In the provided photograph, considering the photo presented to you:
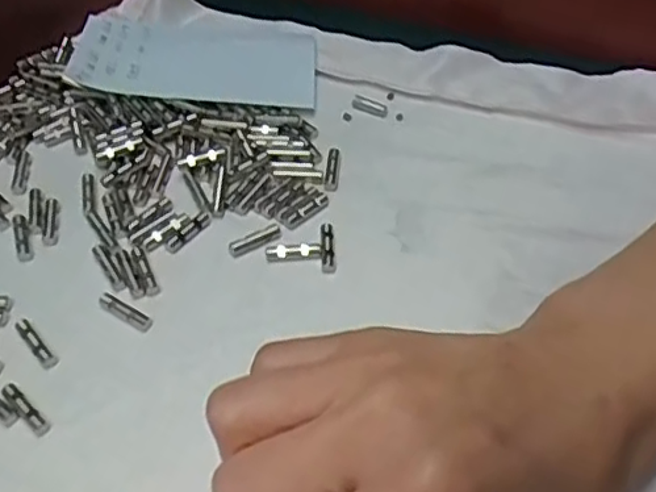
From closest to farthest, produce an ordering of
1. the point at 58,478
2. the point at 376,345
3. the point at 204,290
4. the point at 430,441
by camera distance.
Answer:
1. the point at 430,441
2. the point at 376,345
3. the point at 58,478
4. the point at 204,290

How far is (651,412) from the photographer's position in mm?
195

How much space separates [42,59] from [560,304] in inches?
9.78

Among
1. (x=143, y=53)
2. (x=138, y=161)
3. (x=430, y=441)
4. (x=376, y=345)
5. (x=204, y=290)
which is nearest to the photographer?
(x=430, y=441)

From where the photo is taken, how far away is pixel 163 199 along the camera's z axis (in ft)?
0.928

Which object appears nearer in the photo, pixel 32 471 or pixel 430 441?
pixel 430 441

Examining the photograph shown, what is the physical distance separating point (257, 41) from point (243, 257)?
128 millimetres

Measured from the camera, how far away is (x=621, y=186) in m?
0.289

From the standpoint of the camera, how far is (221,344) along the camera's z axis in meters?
0.245

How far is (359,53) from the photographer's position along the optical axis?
346mm

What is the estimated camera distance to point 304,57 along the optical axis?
340 millimetres

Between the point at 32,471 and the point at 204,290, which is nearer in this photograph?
the point at 32,471

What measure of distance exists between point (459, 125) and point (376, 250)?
77 millimetres

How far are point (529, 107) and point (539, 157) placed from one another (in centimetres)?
3.1

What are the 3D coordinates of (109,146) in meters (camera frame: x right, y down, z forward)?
(-0.087, -0.040, 0.293)

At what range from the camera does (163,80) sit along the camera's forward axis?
0.321m

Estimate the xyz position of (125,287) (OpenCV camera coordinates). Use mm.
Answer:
(-71, 14, 257)

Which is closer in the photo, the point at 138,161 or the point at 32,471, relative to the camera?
the point at 32,471

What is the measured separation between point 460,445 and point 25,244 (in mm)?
181

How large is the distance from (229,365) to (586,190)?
154mm

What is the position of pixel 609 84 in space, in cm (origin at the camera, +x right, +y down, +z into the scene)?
(12.7, -7.3, 33.1)

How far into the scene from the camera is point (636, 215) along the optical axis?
279 mm

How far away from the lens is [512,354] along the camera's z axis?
197mm
